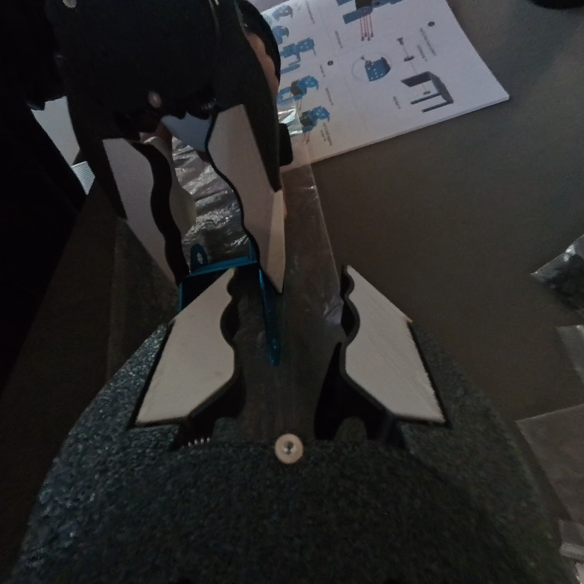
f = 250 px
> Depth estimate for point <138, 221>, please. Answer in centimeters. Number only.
14.5
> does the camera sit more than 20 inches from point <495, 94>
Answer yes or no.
No.
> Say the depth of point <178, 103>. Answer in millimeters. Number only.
117
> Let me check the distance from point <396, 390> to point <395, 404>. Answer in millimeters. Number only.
4
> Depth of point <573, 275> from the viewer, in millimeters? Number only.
139
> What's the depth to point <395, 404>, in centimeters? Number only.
6.4
